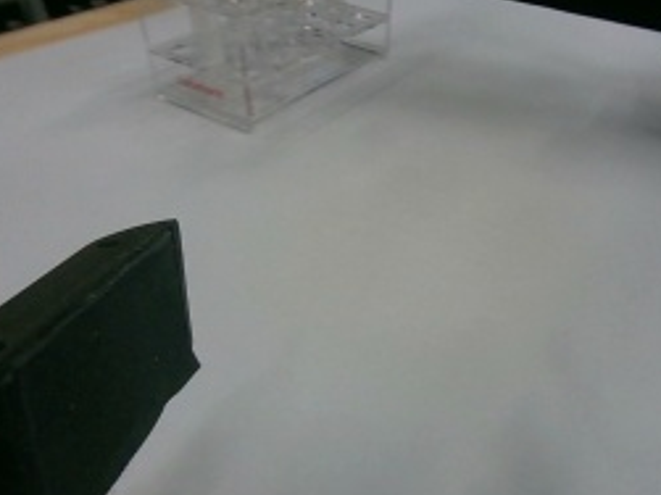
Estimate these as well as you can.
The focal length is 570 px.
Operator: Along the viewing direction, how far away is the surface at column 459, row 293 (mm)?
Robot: Depth: 240 millimetres.
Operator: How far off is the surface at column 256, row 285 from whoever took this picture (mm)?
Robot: Around 249 millimetres.
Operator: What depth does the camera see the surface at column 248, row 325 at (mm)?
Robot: Looks like 231 millimetres.
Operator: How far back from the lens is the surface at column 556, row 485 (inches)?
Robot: Around 7 inches.
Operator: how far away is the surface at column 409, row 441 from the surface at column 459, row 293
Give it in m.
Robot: Close to 0.07 metres.
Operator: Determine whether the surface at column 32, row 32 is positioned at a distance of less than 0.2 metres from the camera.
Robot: nope
